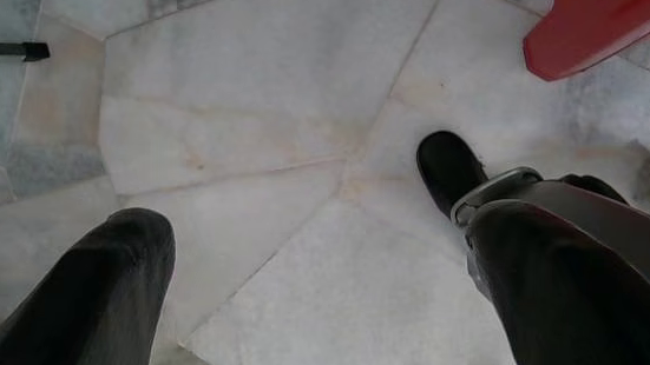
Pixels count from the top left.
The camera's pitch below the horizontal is 82°.
